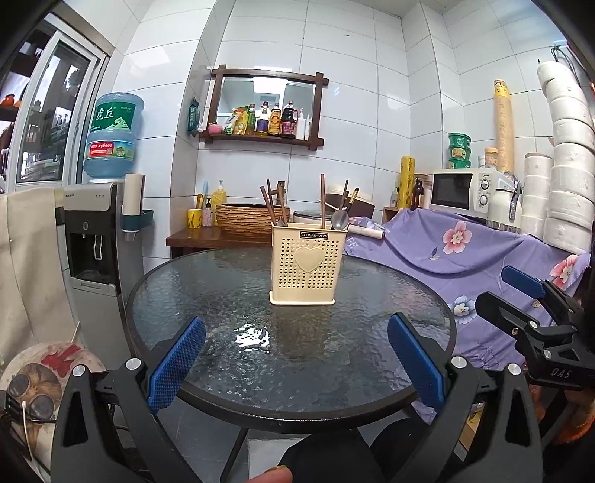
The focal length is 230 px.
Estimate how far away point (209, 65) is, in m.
1.031
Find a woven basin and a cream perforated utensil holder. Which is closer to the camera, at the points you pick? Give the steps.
Woven basin: at (238, 219), depth ≈ 100.3 cm
Cream perforated utensil holder: at (306, 252), depth ≈ 42.7 cm
Depths: 42.7 < 100.3
Answer: cream perforated utensil holder
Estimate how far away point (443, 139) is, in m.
1.108
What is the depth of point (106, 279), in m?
0.717
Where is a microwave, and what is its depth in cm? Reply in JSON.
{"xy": [463, 191], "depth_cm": 89.9}
